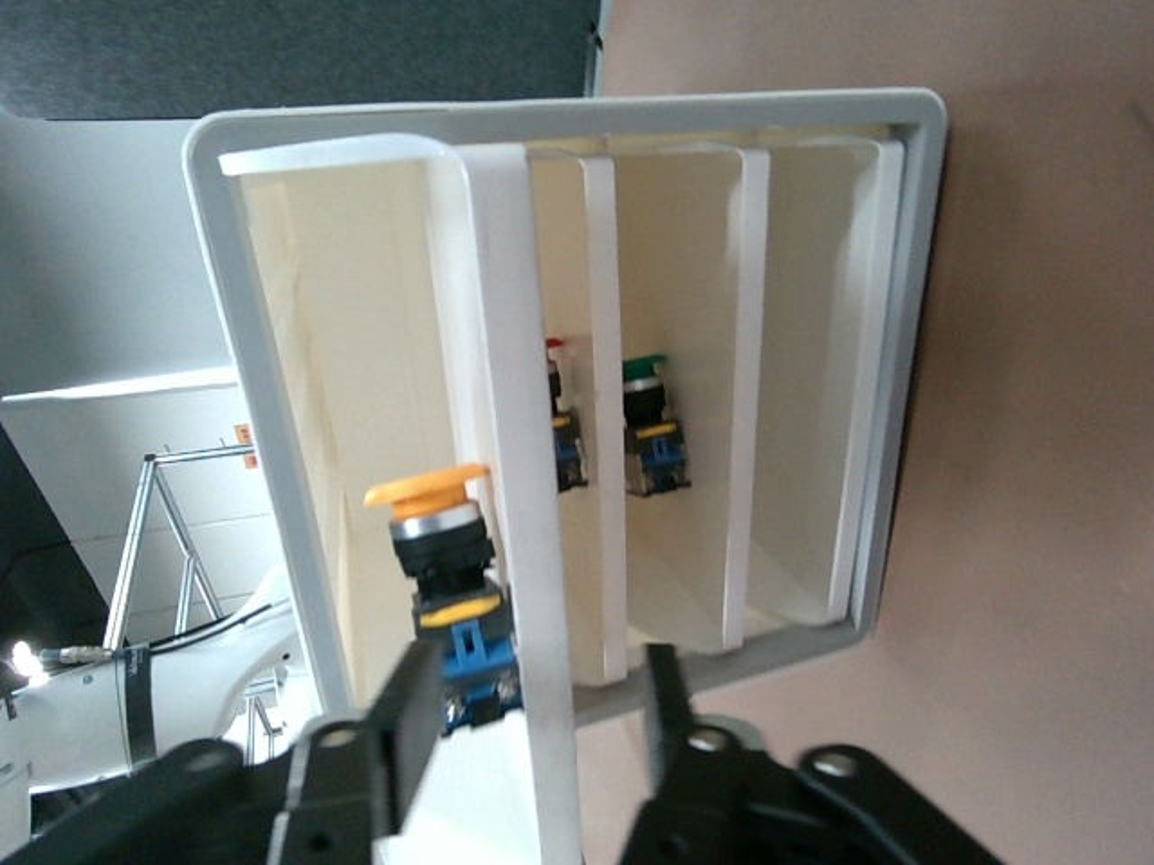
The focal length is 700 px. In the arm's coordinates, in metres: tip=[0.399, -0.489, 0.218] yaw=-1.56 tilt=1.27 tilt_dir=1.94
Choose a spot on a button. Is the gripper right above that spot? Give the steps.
Button: pixel (442, 568)
Where the gripper would land: right of the image
Error right in the image ≈ -0.071 m
Error up in the image ≈ -0.005 m
Image right, in the arm's axes = (cos(yaw), sin(yaw)) = (cos(-1.56), sin(-1.56)) = (0.011, -1.000)
Image up, in the arm's axes = (-sin(yaw), cos(yaw)) = (1.000, 0.011)
Move = error right × image right + error up × image up = -0.071 × (0.011, -1.000) + (-0.005) × (1.000, 0.011) = (-0.006, 0.071) m
New position = tip + move = (0.399, -0.489) + (-0.006, 0.071) = (0.393, -0.418) m
Length of the move = √((-0.006)² + 0.071²) = 0.071 m
Lined up (within 0.02 m)? 0.071 ≥ 0.02, so no
